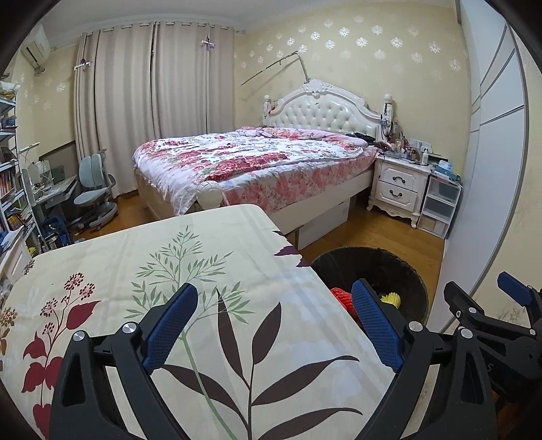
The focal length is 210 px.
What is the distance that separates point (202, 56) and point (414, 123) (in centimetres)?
302.3

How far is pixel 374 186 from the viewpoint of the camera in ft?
5.84

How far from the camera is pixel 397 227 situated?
164.0 centimetres

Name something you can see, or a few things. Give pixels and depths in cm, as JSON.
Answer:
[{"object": "bin", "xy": [400, 267], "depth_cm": 41.8}, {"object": "floral tablecloth", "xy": [142, 271], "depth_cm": 30.3}, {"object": "desk chair", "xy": [95, 193], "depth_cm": 163.6}]

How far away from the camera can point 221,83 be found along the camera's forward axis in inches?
105.64

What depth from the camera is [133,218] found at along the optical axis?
6.142 ft

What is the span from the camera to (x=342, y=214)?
5.363 feet

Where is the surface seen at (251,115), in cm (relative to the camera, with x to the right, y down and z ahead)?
(-35.2, -189.2, 314.0)

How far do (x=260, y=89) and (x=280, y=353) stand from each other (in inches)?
138.78

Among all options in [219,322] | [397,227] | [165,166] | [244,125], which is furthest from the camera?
[244,125]

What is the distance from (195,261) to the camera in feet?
1.09

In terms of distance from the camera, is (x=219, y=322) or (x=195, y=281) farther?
(x=195, y=281)

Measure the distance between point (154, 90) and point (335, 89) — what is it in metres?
2.36

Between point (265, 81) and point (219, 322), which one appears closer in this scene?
point (219, 322)

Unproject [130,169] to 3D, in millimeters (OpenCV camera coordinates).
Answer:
(-1938, -792, 2282)

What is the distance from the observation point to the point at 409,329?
2.49 inches

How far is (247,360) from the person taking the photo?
19.0 centimetres

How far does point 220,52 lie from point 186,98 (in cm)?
101.8
